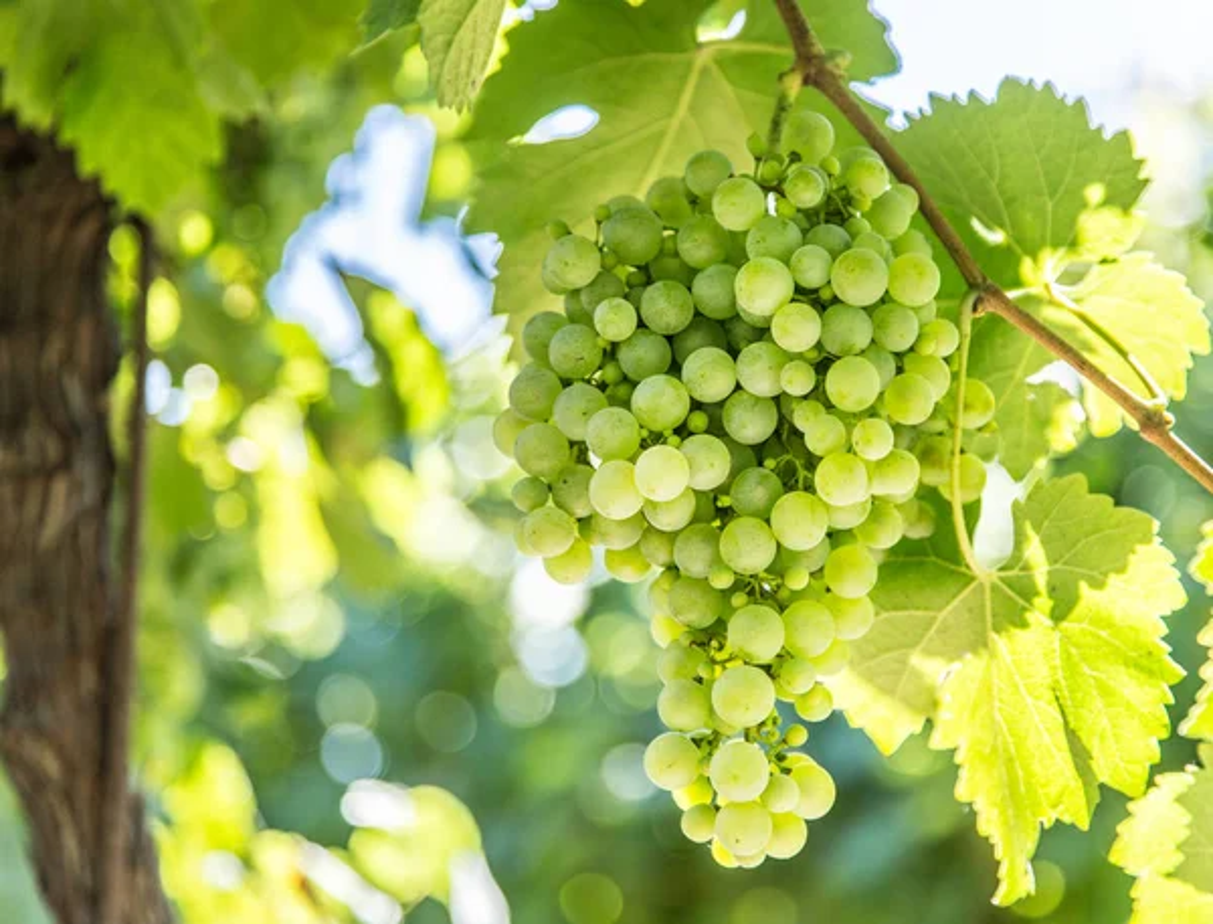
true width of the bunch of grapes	11.2 centimetres
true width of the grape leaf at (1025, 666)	10.6 centimetres
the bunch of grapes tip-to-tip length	16.6 centimetres
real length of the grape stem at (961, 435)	7.1 centimetres
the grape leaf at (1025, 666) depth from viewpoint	55.2 centimetres
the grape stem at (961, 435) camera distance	53.3 centimetres
